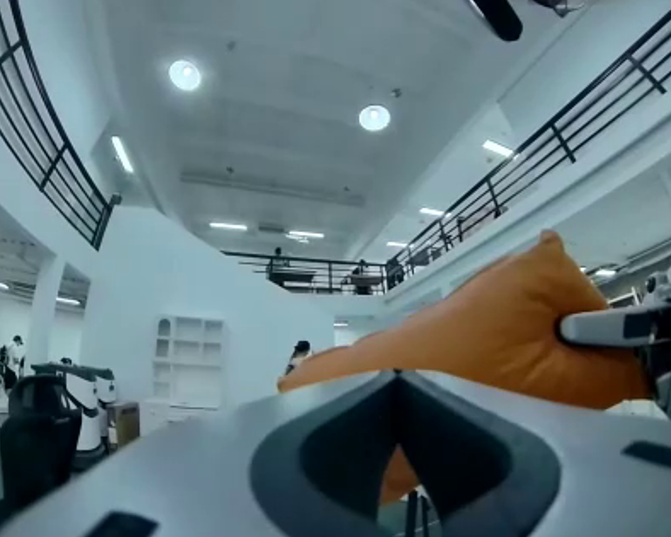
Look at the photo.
shallower of the spot at x=532, y=46 and the spot at x=457, y=75: The spot at x=532, y=46
depth to the spot at x=317, y=278: 6.98 m
depth of the spot at x=212, y=340: 3.66 m
viewer distance to the spot at x=164, y=181: 5.94 m
depth of the spot at x=193, y=213: 8.23 m
the spot at x=315, y=19 observed depth: 3.16 m
